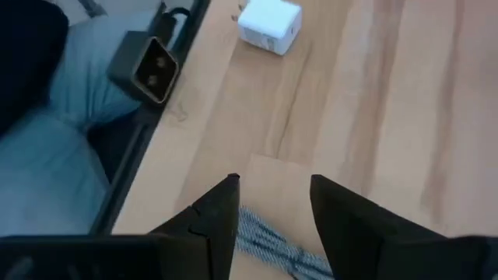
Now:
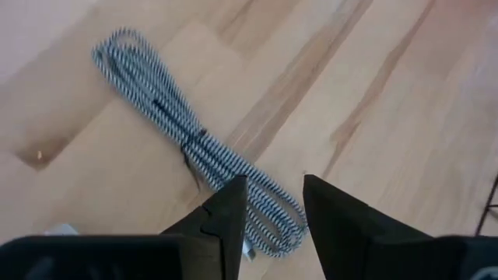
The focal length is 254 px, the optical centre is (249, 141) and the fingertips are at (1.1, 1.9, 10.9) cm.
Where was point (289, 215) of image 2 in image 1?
out of view
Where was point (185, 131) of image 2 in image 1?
[287, 257]
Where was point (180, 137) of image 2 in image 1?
[285, 264]
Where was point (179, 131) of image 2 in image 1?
[283, 260]
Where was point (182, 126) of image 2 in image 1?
[283, 254]
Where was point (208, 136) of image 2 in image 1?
[305, 254]
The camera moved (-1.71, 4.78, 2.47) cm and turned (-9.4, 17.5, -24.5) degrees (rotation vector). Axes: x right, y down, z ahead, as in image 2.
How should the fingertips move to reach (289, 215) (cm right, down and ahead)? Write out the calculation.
Match in image 1: out of view, so can't triangulate
Estimated depth ≈ 16.3 cm
Right of the camera = (x - centre x) * depth / focal length = (289 - 249) * 16.3 / 254 = 2.6 cm
Down from the camera = (y - centre y) * depth / focal length = (215 - 141) * 16.3 / 254 = 4.7 cm
Offset = (right, down, depth) - fingertips = (2.6, 4.7, 16.3) - (1.1, 1.9, 10.9) = (1.5, 2.8, 5.4) cm
Would closing now pinch that exact spot? no
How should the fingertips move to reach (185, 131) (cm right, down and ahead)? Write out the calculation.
Match in image 1: (287, 257)
Lens distortion: small
Corrected for the turn = (287, 257) rotated by (9.4, -17.5, 24.5) degrees = (169, 202)
Disparity in y = 202 - 131 = 71 px
Pixels from centre = 202 - 141 = 61 px
Depth = (focal length * move down - pixels from centre * move ahead) / disparity = (254 * 4.78 - 61 * 2.47) / 71 = (1214.12 - 150.67) / 71 = 1063.45 / 71 = 15.0 cm
Right of the camera = (x - centre x) * depth / focal length = (185 - 249) * 15.0 / 254 = -3.8 cm
Down from the camera = (y - centre y) * depth / focal length = (131 - 141) * 15.0 / 254 = -0.6 cm
Offset = (right, down, depth) - fingertips = (-3.8, -0.6, 15.0) - (1.1, 1.9, 10.9) = (-4.9, -2.5, 4.1) cm
Would closing now pinch that exact spot? no
